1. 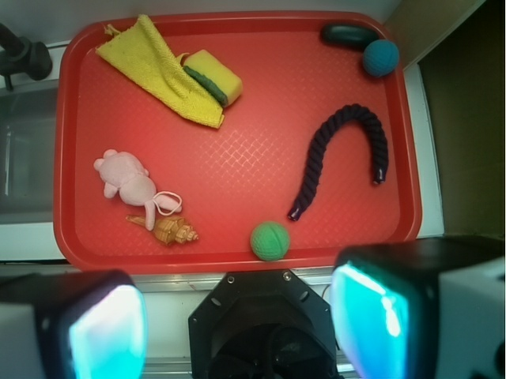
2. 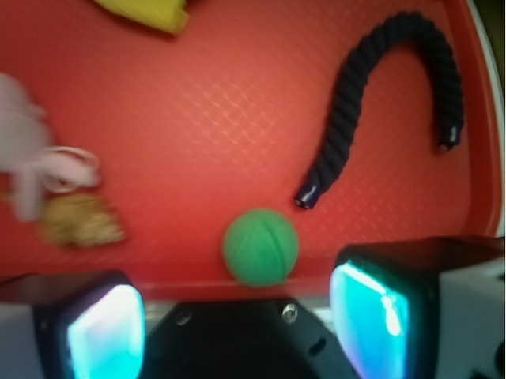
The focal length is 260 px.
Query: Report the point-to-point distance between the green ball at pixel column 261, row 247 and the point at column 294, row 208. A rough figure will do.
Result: 4 cm
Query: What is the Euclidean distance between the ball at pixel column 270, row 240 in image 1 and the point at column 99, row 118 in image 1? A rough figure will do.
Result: 24 cm
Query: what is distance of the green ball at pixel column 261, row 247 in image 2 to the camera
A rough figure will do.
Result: 13 cm
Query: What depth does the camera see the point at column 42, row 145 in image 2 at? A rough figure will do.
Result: 14 cm
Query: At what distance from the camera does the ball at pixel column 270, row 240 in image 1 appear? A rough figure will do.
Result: 27 cm
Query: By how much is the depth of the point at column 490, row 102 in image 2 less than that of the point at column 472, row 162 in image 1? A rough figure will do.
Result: 10 cm
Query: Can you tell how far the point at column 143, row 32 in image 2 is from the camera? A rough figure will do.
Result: 16 cm
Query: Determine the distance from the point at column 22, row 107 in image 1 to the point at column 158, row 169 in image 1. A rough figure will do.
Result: 19 cm
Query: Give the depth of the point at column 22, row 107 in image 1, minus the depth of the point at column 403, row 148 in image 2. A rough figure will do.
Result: 13 cm
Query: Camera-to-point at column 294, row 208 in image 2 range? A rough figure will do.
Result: 17 cm
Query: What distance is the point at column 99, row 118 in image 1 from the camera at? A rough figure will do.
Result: 30 cm
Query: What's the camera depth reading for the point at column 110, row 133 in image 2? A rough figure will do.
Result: 16 cm
